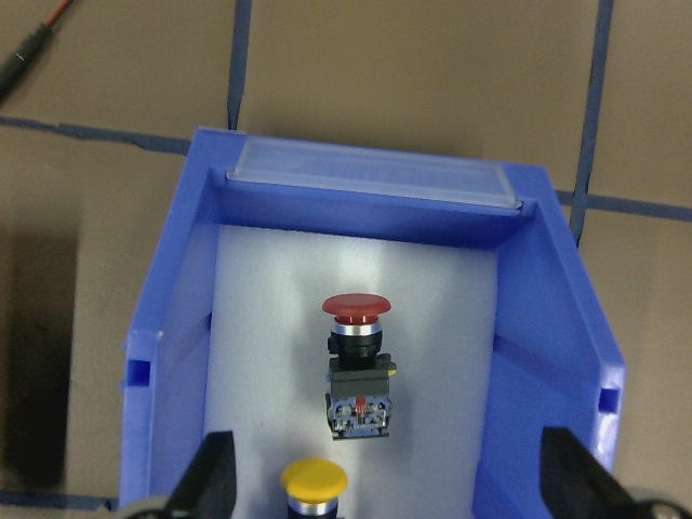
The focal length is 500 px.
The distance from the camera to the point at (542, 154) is 355 millimeters.
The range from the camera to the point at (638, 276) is 367 millimeters.
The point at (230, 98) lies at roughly 333 millimeters from the camera.
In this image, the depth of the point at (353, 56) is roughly 339 millimeters.
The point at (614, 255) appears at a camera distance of 364 millimeters.
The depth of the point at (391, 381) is 324 millimeters.
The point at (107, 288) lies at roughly 332 millimeters from the camera.
